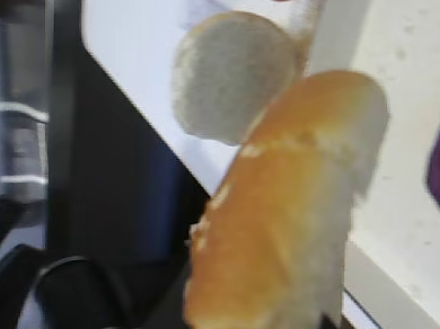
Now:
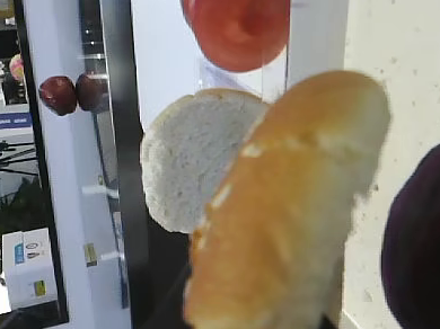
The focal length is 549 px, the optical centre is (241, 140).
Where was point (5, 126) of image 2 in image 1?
out of view
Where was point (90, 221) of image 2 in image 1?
out of view
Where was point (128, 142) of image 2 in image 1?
[64, 55]
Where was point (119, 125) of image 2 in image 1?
[57, 36]
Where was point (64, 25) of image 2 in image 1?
out of view
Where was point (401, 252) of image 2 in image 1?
out of view
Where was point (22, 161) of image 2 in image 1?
out of view
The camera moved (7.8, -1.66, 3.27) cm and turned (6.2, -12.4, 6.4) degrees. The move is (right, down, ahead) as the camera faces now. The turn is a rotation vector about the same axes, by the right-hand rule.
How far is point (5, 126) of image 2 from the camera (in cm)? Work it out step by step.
In image 1: out of view, so can't triangulate
Estimated depth ≈ 363.1 cm
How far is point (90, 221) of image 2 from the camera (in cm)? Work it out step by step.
In image 1: out of view, so can't triangulate
Estimated depth ≈ 153.7 cm
